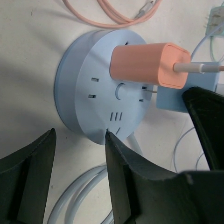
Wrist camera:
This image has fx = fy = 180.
The along-axis distance from the fingertips to the round blue socket hub at column 93, row 93 works out to 2.1 centimetres.
Measured sideways from the fingers, the position of the round blue socket hub at column 93, row 93 is 1.0 centimetres right.
In this image, the orange charger at column 148, row 65 sits on the gripper's right.
The forward distance from the fingertips along the gripper's axis to the orange charger at column 148, row 65 is 2.0 centimetres.
